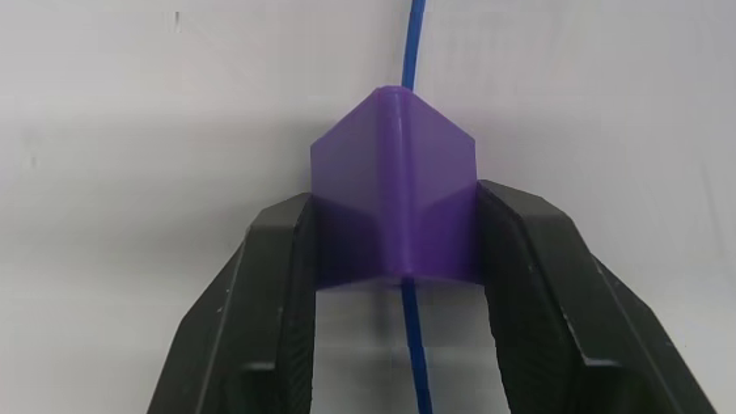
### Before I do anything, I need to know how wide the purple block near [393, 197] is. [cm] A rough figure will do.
To grasp the purple block near [393, 197], the gripper must open about 3 centimeters.

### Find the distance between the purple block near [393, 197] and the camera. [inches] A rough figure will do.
Along the camera's viewing axis, the purple block near [393, 197] is 3 inches out.

